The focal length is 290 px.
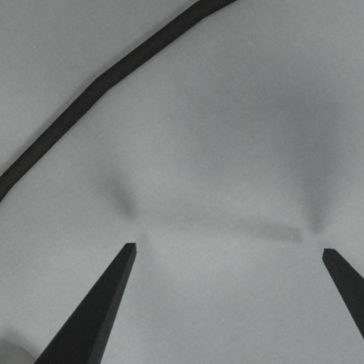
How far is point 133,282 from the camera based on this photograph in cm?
12.5

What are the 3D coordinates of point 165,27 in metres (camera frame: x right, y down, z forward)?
(-0.006, -0.057, 0.108)

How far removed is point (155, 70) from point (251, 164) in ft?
0.172

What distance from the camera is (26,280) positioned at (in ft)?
0.429

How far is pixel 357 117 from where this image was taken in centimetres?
10.8

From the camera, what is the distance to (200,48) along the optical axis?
0.369 feet

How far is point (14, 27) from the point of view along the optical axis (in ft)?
0.395

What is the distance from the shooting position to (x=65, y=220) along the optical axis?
12.6 cm

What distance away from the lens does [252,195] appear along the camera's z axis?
4.55 inches

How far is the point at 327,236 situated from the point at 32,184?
0.401 ft

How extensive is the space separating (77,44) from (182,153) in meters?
0.059

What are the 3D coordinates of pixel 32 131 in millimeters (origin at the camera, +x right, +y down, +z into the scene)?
(-61, -21, 124)

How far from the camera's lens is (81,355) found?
0.068 metres

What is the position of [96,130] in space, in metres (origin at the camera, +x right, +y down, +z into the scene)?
(-0.034, -0.021, 0.120)

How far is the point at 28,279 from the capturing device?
13.0cm
